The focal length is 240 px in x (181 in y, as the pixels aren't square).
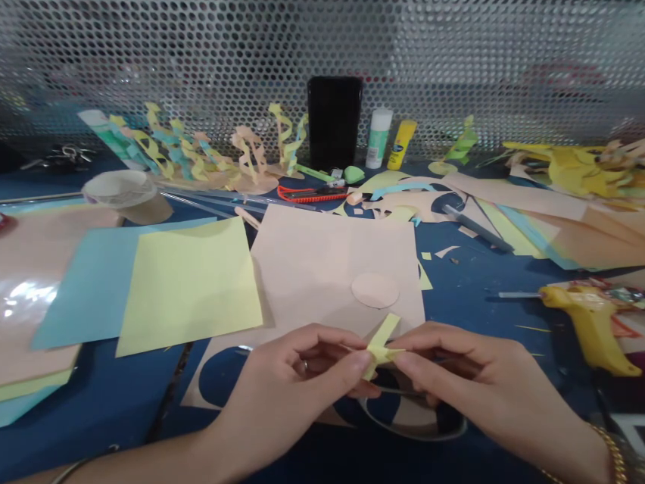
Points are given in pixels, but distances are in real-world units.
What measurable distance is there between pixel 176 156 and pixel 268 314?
1.145 feet

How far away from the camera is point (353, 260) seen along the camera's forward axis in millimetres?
293

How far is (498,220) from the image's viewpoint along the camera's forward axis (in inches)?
13.62

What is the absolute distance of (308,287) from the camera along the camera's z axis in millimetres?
267

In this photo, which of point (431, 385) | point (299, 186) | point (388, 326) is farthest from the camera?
point (299, 186)

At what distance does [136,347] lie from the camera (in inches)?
8.80

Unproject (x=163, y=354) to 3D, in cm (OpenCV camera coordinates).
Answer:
(-15.0, 14.2, 22.2)

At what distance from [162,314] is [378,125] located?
17.35 inches

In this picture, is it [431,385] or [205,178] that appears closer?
[431,385]

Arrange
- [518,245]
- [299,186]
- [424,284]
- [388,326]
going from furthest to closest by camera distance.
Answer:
[299,186], [518,245], [424,284], [388,326]

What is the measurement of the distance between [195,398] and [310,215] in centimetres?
28.3

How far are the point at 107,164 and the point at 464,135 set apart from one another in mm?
638

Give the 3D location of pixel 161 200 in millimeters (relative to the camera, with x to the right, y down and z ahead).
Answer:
(-227, -77, 346)

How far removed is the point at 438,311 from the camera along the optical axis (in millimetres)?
250

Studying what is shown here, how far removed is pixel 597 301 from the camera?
23.3 cm

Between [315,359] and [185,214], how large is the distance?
318 millimetres

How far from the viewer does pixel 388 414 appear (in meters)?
0.189

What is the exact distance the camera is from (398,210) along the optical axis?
35.6 cm

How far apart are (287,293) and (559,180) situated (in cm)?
50.0

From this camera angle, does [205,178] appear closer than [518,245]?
No

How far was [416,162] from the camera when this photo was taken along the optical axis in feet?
1.524

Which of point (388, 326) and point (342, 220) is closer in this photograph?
point (388, 326)

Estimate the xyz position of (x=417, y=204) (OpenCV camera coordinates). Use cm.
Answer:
(14.4, -7.5, 35.9)
